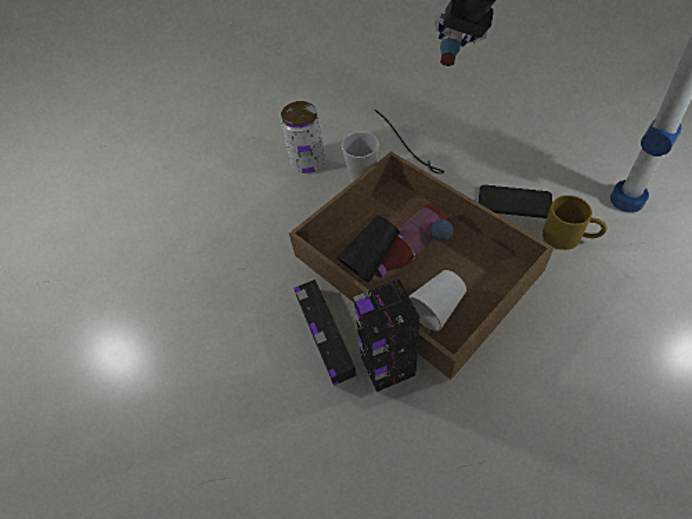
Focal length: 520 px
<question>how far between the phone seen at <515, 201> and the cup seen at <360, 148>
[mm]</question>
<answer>~358 millimeters.</answer>
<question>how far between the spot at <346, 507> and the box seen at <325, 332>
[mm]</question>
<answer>~278 millimeters.</answer>
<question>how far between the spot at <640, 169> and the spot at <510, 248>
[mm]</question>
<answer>~295 millimeters.</answer>
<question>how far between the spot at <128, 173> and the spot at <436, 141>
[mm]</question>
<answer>~741 millimeters.</answer>
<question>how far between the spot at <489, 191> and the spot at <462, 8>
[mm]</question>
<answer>~374 millimeters.</answer>
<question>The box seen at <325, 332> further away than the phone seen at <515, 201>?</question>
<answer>Nope.</answer>
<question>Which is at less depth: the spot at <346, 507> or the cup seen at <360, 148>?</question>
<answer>The spot at <346, 507>.</answer>
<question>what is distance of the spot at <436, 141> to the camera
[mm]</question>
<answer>~1231 millimeters.</answer>
